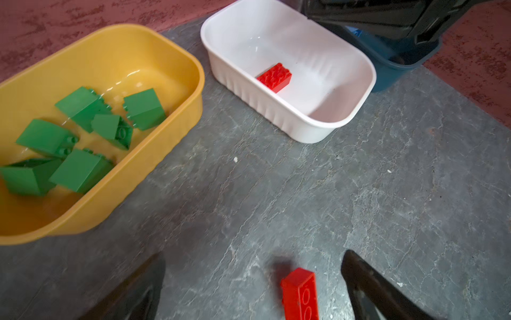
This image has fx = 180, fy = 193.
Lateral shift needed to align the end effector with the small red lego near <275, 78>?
right 1.6 inches
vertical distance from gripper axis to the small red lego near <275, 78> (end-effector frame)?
up 2.6 inches
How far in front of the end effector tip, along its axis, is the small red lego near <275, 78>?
around 10.1 inches
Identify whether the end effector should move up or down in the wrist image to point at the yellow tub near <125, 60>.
up
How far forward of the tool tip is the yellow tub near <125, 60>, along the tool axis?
around 9.5 inches
